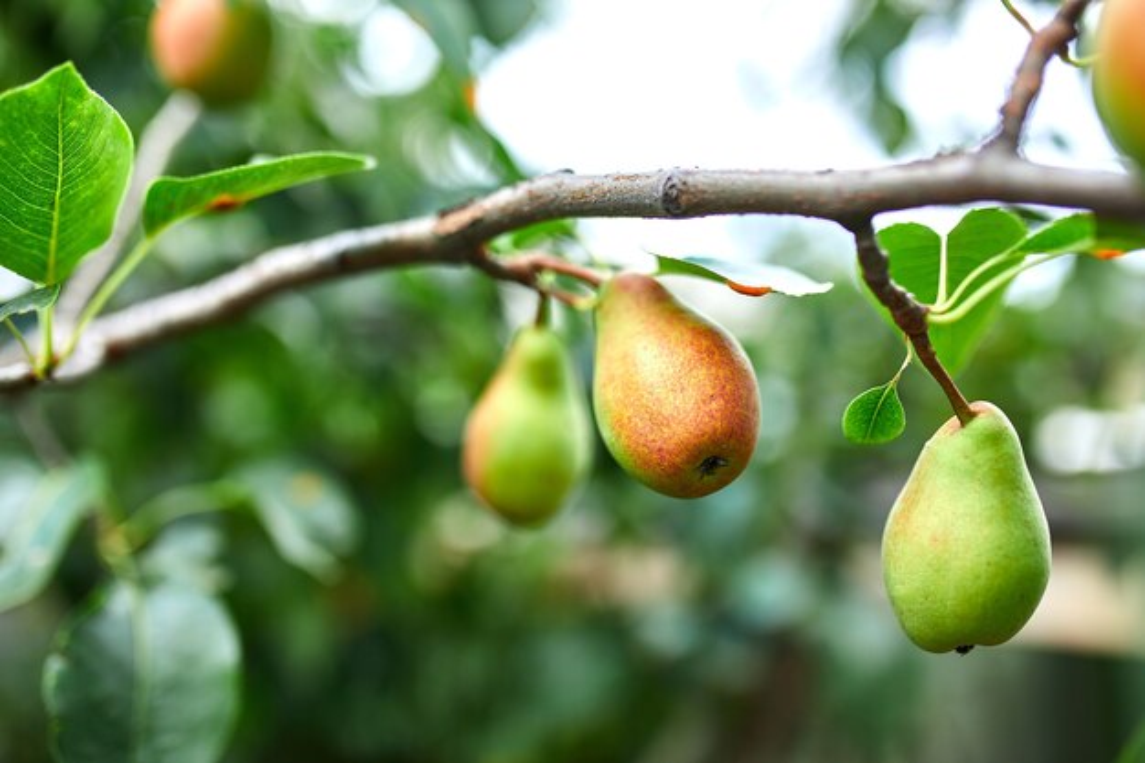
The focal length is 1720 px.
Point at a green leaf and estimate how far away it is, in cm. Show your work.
Location: (238, 185)
Edges: (143, 209), (370, 158)
Size in the image = sqrt((370 - 143)^2 + (209 - 158)^2) = 233 px
Physical size: about 8.6 cm
Distance = focal length * physical size / size in the image = 1720 * 8.6 / 233 = 63.5 cm
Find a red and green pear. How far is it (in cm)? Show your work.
Location: (672, 390)
Edges: (619, 275), (716, 489)
Size in the image = sqrt((716 - 619)^2 + (489 - 275)^2) = 235 px
Physical size: about 7.9 cm
Distance = focal length * physical size / size in the image = 1720 * 7.9 / 235 = 57.8 cm
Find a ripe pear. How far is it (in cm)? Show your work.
Location: (966, 538)
Edges: (953, 648), (983, 403)
Size in the image = sqrt((983 - 953)^2 + (648 - 403)^2) = 247 px
Physical size: about 7.9 cm
Distance = focal length * physical size / size in the image = 1720 * 7.9 / 247 = 55.0 cm
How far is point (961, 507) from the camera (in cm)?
55.0
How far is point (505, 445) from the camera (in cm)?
77.5
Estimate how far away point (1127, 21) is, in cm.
44.2
